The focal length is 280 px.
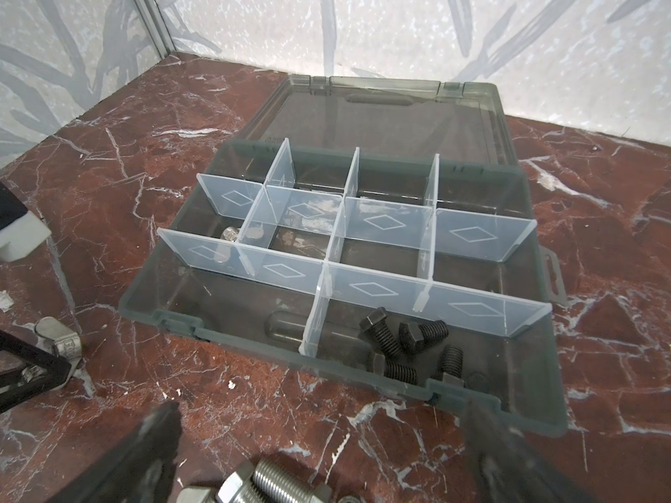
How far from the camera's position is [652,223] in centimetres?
28.4

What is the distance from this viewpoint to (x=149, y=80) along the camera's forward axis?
1.632ft

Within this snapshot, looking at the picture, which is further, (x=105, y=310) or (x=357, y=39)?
(x=357, y=39)

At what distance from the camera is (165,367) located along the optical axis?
227 millimetres

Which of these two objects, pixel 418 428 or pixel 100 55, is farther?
pixel 100 55

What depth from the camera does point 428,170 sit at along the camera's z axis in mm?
282

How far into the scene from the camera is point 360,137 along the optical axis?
14.68 inches

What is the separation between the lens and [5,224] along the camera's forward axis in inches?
6.73

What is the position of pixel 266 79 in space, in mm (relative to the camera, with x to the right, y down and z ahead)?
(-118, -271, 473)

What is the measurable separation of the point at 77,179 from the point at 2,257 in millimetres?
249

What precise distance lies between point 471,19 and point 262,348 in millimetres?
430

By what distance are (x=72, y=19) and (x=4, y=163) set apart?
10.11 inches

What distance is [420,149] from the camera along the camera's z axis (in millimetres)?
354

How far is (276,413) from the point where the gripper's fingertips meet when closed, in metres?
0.134

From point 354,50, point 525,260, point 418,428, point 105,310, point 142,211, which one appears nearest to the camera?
point 418,428

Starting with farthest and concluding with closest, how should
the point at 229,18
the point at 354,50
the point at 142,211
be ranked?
the point at 229,18 > the point at 354,50 > the point at 142,211

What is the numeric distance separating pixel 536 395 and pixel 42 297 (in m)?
0.429

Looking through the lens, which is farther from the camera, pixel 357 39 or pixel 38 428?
pixel 357 39

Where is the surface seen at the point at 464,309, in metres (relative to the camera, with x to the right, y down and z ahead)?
(0.093, 0.040, 0.212)

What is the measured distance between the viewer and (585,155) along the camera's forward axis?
0.336 m

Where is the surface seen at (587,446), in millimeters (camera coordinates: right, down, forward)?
(162, 118, 193)

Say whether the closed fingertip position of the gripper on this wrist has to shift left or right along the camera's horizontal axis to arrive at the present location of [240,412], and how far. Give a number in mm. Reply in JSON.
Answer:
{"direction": "left", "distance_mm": 64}

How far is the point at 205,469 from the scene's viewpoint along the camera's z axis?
7.46 inches

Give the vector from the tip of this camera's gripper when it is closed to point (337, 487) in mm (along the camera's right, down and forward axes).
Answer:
(8, 92, 89)

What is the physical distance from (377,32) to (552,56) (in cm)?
22.0

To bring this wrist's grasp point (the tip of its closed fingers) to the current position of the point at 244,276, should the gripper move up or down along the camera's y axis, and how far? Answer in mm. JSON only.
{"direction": "up", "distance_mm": 28}

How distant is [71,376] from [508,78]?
1.863 ft
